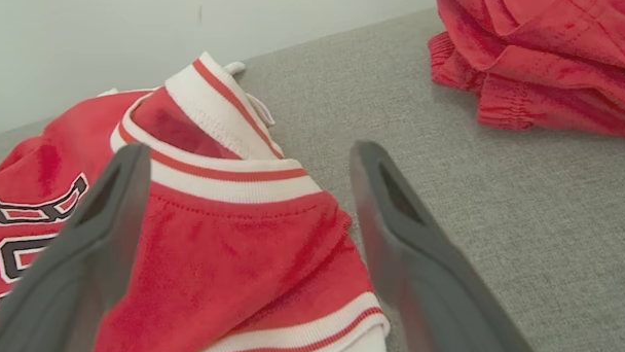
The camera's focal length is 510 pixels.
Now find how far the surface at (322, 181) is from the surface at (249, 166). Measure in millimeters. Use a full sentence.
As the crow flies, the surface at (249, 166) to the surface at (322, 181) is 67 mm.
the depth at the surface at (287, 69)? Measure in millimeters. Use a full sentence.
The surface at (287, 69) is at a depth of 345 mm.
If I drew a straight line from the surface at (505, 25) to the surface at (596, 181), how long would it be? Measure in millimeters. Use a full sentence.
distance from the surface at (505, 25) to the surface at (596, 181) is roughly 73 mm
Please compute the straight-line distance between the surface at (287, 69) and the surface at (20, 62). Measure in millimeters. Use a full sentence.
The real-world distance between the surface at (287, 69) and the surface at (20, 62) is approximately 352 mm.
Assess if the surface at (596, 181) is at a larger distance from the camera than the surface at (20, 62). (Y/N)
N
